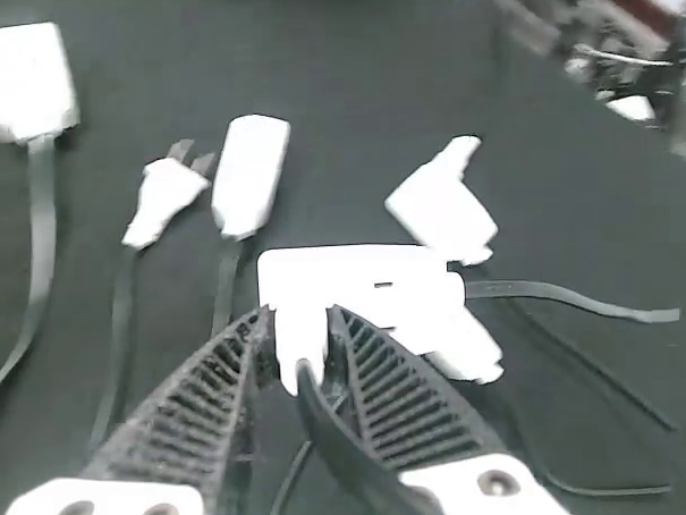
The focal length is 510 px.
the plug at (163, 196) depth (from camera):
24.9 centimeters
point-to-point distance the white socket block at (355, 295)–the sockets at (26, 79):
20.3 centimeters
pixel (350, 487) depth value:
8.0 centimeters
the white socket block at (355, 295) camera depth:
13.8 centimeters
